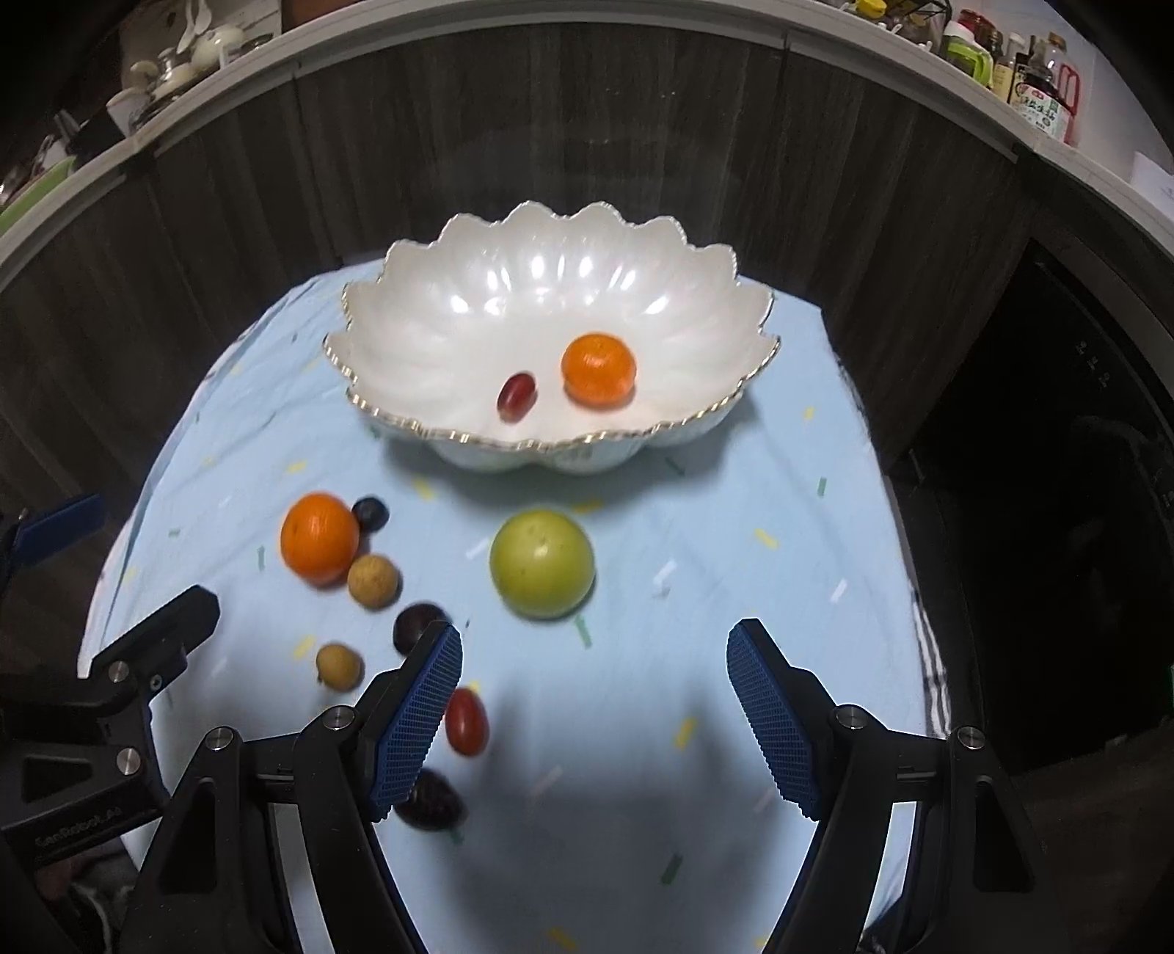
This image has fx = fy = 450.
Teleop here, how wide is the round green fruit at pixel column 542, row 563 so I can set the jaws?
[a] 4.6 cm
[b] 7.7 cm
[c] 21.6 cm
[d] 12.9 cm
[a] 4.6 cm

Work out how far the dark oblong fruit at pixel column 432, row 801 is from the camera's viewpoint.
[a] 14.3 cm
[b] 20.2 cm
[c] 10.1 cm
[a] 14.3 cm

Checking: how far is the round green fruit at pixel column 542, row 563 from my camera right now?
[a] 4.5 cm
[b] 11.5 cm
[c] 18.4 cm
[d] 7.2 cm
[c] 18.4 cm

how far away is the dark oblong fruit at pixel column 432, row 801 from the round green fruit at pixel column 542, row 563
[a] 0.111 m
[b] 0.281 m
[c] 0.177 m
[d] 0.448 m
[a] 0.111 m

